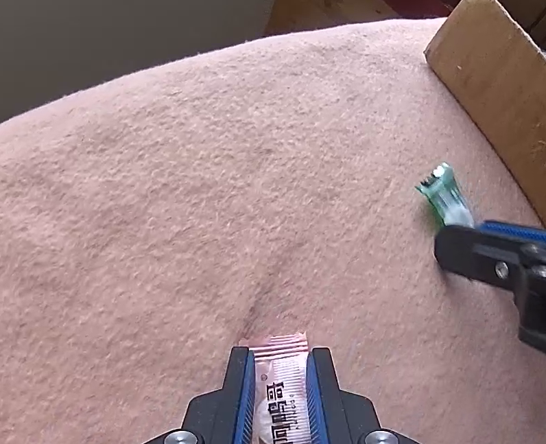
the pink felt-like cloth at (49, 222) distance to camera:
12.6cm.
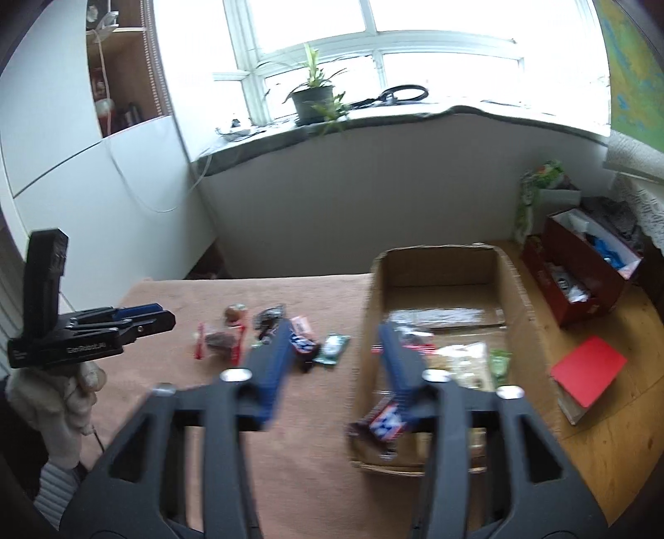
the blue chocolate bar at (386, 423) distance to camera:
15.2cm.
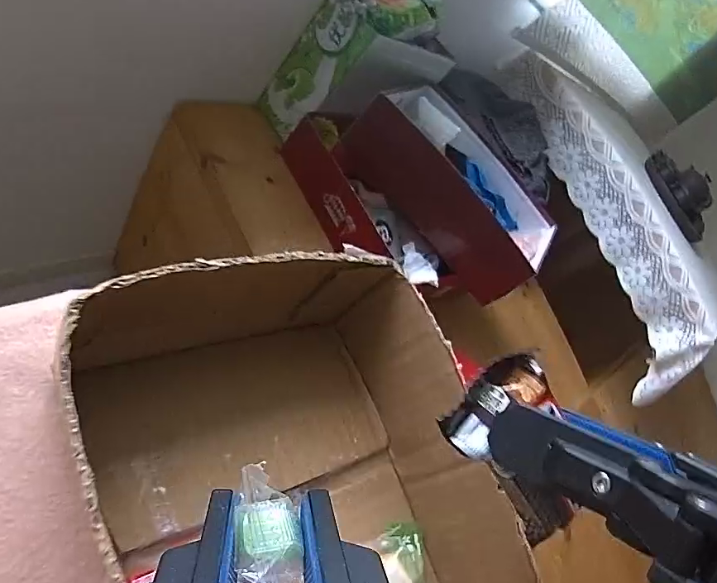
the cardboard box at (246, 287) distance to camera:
21.1cm.
